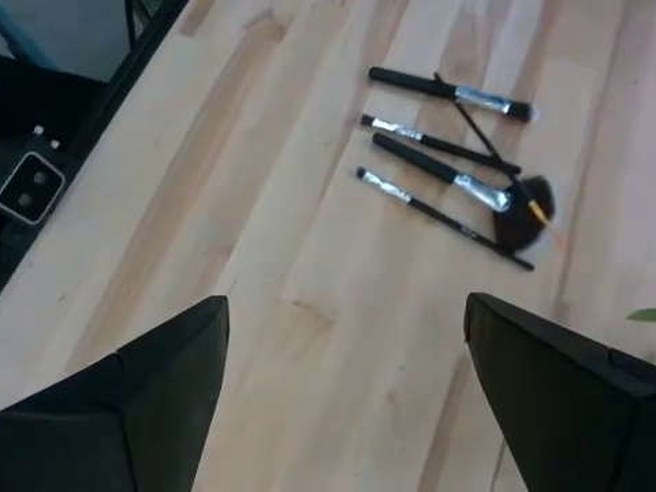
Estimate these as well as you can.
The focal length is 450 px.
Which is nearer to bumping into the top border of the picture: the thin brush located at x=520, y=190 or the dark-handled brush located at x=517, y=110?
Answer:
the dark-handled brush
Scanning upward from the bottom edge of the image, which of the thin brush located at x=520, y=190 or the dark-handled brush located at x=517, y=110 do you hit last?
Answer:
the dark-handled brush
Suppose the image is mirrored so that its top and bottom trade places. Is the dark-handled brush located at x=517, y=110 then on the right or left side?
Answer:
right
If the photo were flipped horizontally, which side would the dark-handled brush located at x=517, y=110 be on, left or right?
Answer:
left
